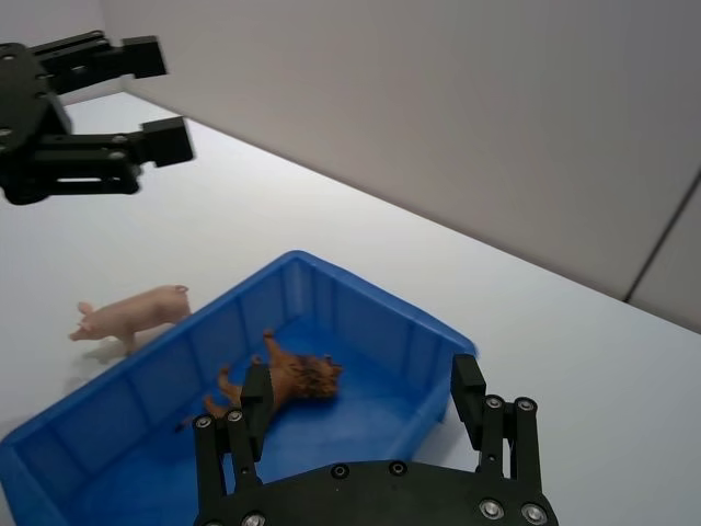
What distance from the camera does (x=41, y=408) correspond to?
335mm

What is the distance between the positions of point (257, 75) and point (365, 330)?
0.452 m

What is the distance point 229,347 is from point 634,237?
0.390 metres

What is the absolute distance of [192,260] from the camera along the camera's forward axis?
483 mm

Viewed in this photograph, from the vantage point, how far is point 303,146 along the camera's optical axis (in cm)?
64.4

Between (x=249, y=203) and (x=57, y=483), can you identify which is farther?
(x=249, y=203)

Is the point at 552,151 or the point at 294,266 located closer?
the point at 294,266

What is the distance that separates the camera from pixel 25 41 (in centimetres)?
72.4

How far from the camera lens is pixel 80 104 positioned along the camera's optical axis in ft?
2.704

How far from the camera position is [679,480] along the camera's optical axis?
0.303 metres

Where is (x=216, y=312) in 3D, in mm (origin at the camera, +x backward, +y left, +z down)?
(-318, 97, 36)

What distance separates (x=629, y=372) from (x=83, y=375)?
0.469 metres

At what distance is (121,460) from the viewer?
296 mm

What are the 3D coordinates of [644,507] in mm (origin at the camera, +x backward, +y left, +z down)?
(-288, -199, 165)

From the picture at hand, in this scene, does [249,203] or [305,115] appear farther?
[305,115]

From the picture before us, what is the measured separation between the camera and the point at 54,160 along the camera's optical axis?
16.8 cm

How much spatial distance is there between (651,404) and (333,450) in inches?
10.32
